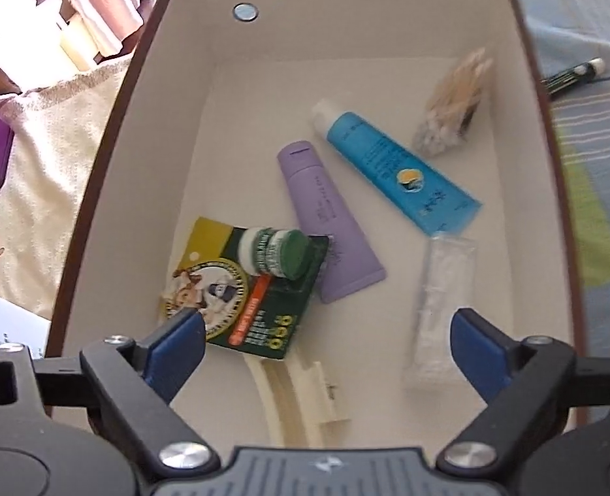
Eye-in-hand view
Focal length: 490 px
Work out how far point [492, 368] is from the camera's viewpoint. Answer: 11.2 centimeters
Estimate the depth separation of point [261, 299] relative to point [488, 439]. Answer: 24.7 centimeters
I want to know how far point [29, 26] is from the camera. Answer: 104.7 centimeters
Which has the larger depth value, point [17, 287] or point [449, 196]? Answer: point [17, 287]
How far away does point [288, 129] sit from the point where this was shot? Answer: 38.3 centimeters
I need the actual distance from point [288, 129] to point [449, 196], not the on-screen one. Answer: 13.9 centimeters
